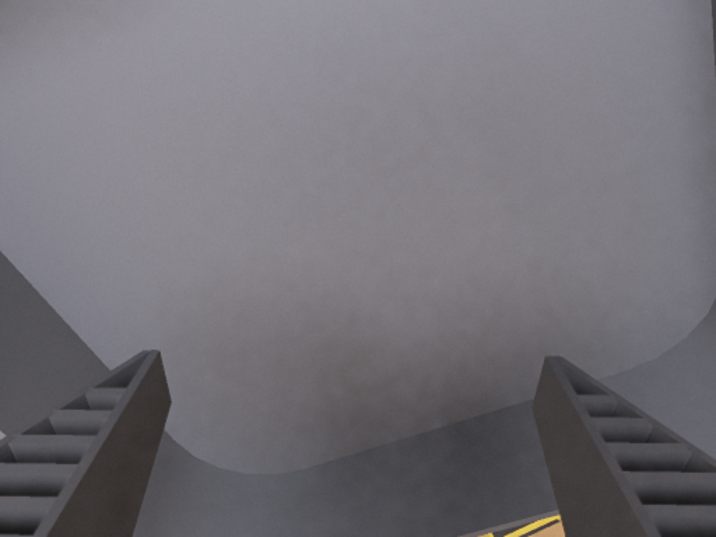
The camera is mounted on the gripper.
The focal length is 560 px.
The side-to-side move that centers the gripper on the bin near (358, 242) is 0.1 centimetres right.
The lateral shift required before the jaws line up with point (372, 283) is 0.6 centimetres right.
The Euclidean distance from the gripper fingertips to point (618, 31) is 12.3 centimetres.
